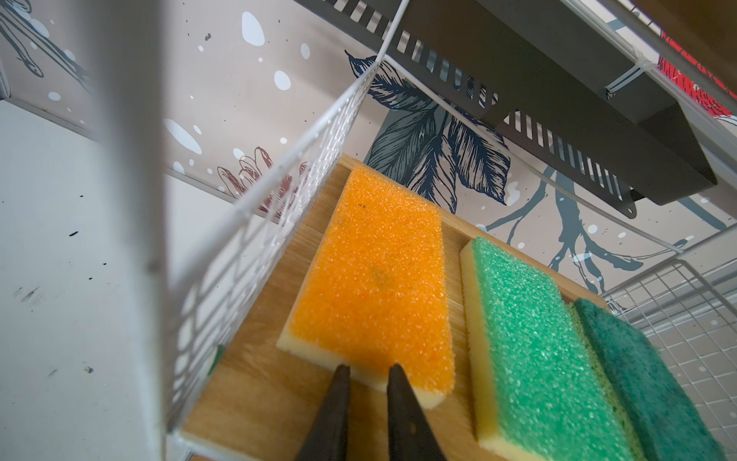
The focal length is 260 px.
### For someone standing across from the camera and looking straight back at it, is the dark green sponge at [671, 431] to the right or left of the orange sponge at [369, 311]?
Left.

### To make the orange sponge at [369, 311] bump the dark green sponge at [671, 431] by a sideways shove, should the shove go rightward or leftward, as the camera sees it?
Rightward.

### With the gripper at the image centre, which of its sides is less likely to bump the bottom board at [252, 415], right or left?
Right.

